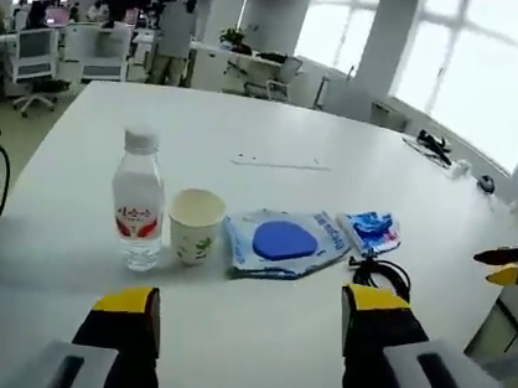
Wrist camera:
Query: How much does the paper cup located at (197,224) measure along its longest side? No need to be exact.
Result: 10cm
Query: Depth-wise, the smaller blue packet located at (371,231) or the paper cup located at (197,224): which comes first?
Result: The paper cup
Query: For this image, determine the depth of the white table located at (255,145). No need to be exact.
Result: 70cm
Query: How far off is the paper cup located at (197,224) from the white table located at (255,145)? No need to be exact.
Result: 44cm
